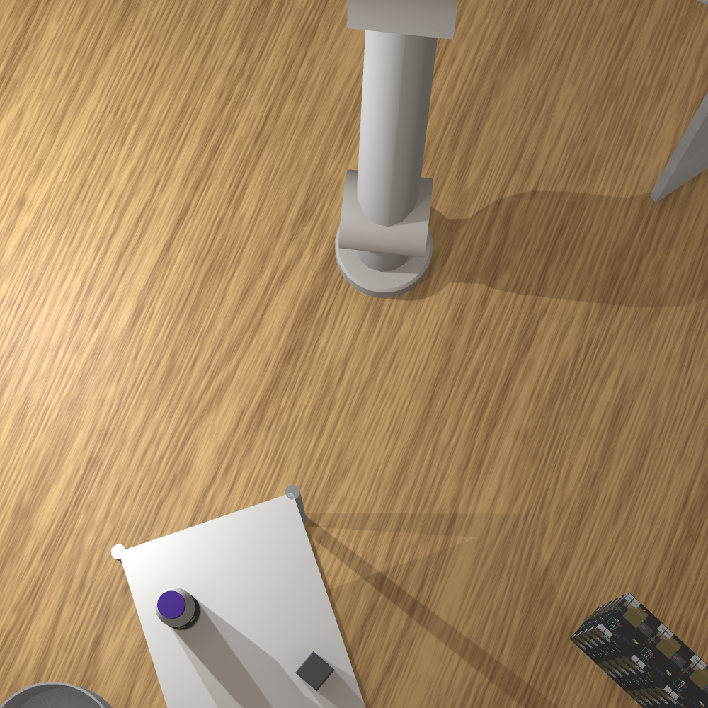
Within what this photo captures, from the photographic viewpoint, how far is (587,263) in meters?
2.25

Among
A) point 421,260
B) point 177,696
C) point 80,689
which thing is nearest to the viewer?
point 177,696

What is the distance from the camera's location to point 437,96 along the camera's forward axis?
2.31 m

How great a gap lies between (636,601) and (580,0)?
91.6 centimetres

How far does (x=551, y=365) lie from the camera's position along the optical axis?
7.286 feet

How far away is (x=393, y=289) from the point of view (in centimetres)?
221.1

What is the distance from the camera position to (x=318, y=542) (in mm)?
2167

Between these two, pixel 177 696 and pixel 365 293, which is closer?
pixel 177 696

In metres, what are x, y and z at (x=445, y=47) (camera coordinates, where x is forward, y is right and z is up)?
(2.325, 0.132, 0.440)

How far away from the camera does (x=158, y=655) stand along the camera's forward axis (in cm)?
187.4

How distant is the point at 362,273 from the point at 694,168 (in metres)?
0.48

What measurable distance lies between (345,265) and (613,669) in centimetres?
64.4

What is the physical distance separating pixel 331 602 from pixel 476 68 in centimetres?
78.7

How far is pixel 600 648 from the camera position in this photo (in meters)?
2.00

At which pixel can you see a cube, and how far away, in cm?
[314, 671], 183.9 cm

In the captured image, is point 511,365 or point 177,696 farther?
point 511,365

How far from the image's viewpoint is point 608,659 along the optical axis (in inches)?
79.45

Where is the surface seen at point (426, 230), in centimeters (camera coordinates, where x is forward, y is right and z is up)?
(204.1, 9.2, 15.6)
